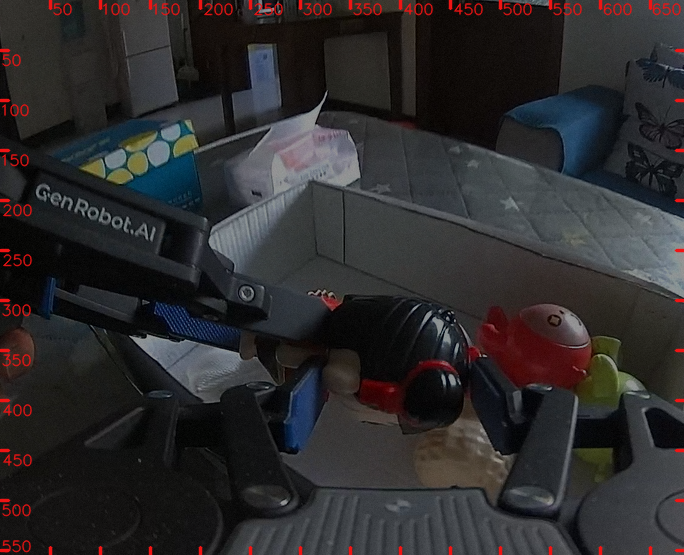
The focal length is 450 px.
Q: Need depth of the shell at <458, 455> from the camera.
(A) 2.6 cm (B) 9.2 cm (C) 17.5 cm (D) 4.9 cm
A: (C)
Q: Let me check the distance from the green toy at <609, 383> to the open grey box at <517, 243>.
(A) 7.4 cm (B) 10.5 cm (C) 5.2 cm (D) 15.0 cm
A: (B)
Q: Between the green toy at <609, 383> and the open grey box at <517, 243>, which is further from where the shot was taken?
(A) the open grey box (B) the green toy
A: (A)
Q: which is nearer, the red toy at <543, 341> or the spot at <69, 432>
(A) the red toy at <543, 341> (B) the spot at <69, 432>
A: (A)
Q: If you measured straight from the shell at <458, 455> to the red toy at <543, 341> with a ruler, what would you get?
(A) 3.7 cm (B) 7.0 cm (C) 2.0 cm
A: (B)
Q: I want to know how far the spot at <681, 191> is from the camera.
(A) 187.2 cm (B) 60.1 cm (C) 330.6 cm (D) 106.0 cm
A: (D)
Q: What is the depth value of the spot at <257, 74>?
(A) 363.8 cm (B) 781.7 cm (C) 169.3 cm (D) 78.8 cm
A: (A)
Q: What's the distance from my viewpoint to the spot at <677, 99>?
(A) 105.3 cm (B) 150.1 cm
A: (A)
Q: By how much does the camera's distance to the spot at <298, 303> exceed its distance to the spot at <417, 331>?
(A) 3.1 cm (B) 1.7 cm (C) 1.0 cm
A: (A)
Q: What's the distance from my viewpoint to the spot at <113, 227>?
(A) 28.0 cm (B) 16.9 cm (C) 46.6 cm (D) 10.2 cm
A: (D)
